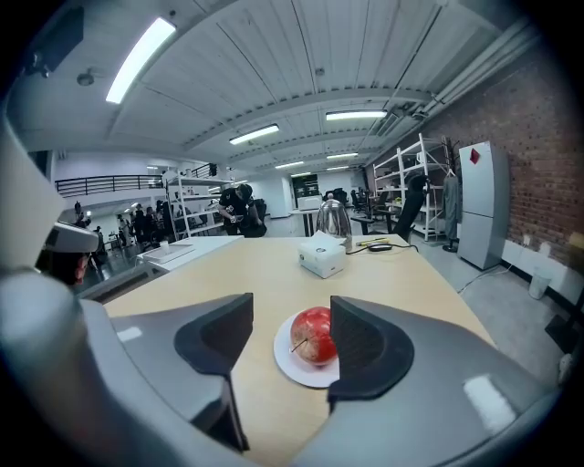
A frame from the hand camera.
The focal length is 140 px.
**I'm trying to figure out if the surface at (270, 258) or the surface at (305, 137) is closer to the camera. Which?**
The surface at (270, 258)

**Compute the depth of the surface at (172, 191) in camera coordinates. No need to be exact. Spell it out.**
Two hundred seventy-one centimetres

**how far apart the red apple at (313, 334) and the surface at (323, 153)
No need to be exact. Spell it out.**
Five hundred fifty-eight centimetres

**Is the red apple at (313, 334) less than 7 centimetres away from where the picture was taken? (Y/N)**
N

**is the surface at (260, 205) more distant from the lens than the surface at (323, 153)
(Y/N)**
N

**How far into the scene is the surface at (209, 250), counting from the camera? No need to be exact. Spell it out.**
Seventy-six centimetres

